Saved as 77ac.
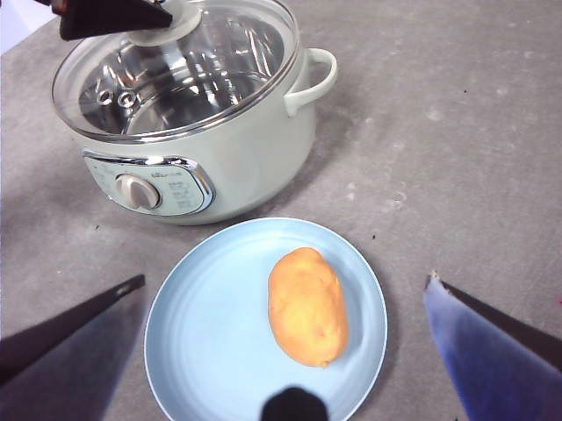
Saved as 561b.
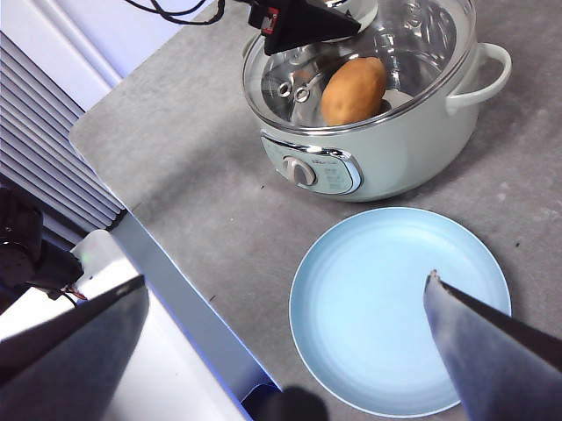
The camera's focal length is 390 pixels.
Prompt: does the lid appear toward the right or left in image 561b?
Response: right

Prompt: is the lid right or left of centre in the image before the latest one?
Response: left

